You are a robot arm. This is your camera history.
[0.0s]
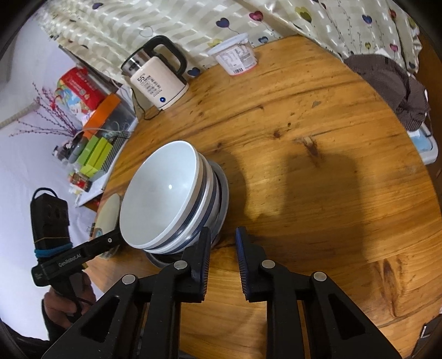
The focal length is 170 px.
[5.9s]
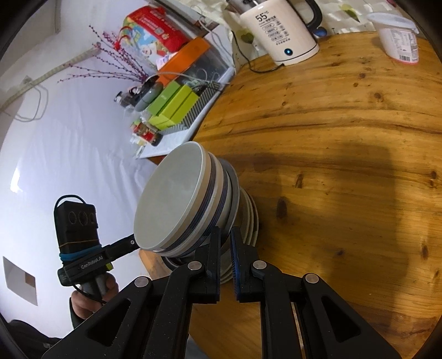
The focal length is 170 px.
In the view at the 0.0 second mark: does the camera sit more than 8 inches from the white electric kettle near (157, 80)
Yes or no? yes
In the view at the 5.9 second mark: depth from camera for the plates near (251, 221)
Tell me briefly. Roughly 6.7 inches.
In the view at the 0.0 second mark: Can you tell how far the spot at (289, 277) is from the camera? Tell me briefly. 2.6 inches from the camera.
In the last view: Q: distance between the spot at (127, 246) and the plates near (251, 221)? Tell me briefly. approx 5.7 inches
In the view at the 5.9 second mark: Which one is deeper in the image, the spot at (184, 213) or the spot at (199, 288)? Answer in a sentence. I think the spot at (184, 213).
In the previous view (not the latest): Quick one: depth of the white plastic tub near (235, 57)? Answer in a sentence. It's about 12.1 inches away.
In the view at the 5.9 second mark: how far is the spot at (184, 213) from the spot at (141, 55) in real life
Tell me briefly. Somewhere around 39.7 inches.
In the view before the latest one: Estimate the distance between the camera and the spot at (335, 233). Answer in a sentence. It's 4.5 inches away.
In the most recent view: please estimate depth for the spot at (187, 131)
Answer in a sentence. I'd say 21.2 inches.
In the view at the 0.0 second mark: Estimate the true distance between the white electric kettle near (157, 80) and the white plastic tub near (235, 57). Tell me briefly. 10.7 inches
